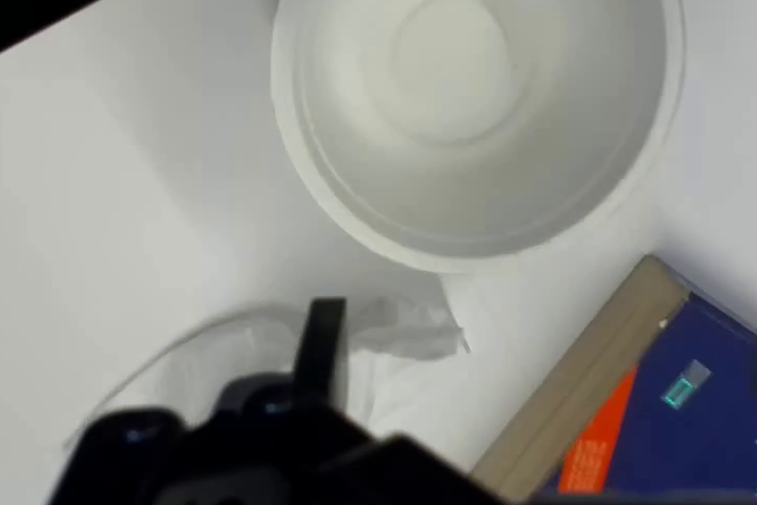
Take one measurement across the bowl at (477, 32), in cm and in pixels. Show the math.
Real size ≈ 16.2 cm
Opposite edges: (272, 67), (681, 67)
Size in pixels = 681 − 272 = 409 px
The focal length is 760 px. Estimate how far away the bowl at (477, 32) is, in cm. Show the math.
Distance from the camera = focal length × real size ÷ size in pixels = 760 × 16.2 ÷ 409 = 30.1 cm
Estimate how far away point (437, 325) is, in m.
0.391
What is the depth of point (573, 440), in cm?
38.7
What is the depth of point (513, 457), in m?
0.412
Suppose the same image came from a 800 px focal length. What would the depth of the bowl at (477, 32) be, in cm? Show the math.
Distance from the camera = focal length × real size ÷ size in pixels = 800 × 16.2 ÷ 409 = 31.7 cm
